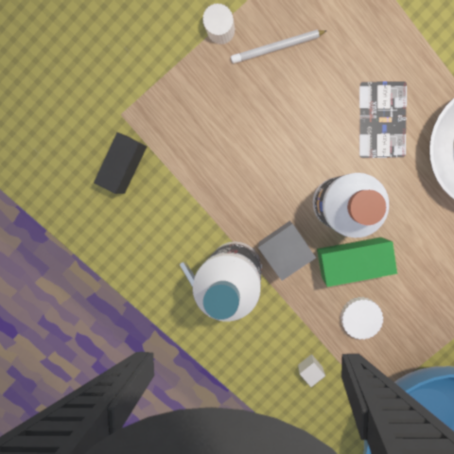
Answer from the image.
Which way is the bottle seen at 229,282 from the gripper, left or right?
Left

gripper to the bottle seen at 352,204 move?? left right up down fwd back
Right by 7.2 centimeters, then up by 4.2 centimeters, then forward by 17.6 centimeters

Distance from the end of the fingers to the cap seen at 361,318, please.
32.1 centimeters

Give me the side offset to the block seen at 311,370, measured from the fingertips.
Right by 5.0 centimeters

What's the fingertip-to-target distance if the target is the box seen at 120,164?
32.0 centimeters

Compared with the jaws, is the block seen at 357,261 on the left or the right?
Right

